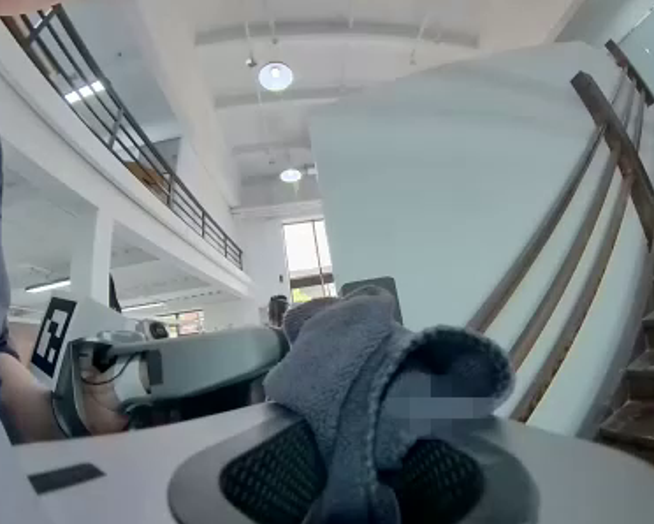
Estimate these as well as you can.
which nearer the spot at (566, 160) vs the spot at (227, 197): the spot at (566, 160)
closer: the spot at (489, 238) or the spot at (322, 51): the spot at (489, 238)
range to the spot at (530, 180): 102.6 cm
